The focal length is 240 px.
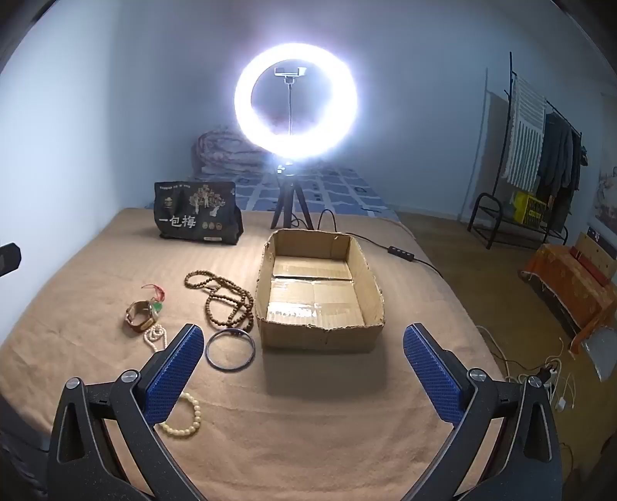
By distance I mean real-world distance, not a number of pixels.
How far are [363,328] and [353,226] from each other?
0.466 metres

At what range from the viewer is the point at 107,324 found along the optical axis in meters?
0.293

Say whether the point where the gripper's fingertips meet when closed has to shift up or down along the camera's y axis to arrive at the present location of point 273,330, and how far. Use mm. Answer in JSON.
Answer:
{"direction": "down", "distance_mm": 54}

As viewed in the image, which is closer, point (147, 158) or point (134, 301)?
point (134, 301)

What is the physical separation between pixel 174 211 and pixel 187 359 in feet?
1.798

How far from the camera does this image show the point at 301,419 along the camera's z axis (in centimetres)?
22.8

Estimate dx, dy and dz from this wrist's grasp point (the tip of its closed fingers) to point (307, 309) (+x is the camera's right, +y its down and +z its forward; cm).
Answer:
(0.5, 5.0, 25.3)

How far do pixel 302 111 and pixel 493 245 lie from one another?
75.78 inches

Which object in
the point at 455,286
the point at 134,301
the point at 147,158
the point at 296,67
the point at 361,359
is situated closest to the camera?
the point at 361,359

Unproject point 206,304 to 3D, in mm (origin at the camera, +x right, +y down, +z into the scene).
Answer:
(-164, 80, 368)

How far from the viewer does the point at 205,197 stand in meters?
0.514

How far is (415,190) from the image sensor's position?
1.812 meters

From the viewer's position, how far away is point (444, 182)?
5.736ft

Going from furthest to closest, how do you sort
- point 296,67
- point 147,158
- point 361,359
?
point 147,158 → point 296,67 → point 361,359

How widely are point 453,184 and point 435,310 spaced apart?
6.157 feet

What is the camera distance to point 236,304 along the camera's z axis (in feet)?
1.262

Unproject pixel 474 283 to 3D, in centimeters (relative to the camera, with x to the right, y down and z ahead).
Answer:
(93.0, 14.9, 104.9)

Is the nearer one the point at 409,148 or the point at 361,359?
the point at 361,359

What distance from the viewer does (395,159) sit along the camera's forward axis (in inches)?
66.20

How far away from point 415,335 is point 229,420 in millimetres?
239

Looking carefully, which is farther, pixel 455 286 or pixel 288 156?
pixel 455 286

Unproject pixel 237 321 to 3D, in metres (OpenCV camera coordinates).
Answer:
(-0.101, 0.100, 0.343)

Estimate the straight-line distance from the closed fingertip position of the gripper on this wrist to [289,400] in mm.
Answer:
183

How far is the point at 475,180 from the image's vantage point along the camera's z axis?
1694 mm

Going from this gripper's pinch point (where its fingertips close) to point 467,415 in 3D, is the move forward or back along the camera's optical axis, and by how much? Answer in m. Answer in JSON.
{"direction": "back", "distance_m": 0.084}

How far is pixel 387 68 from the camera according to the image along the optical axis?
50.26 inches
